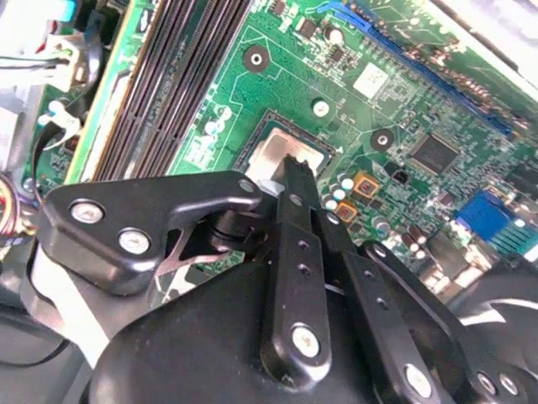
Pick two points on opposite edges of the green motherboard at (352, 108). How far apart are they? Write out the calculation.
Actual size ≈ 16.4 cm
Opposite edges: (223, 60), (514, 168)
Size in the image = √((514 - 223)² + (168 - 60)²) = 310 px
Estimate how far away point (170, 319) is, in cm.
6.2
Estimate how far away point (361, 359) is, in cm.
7.4
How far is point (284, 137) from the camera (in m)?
0.165
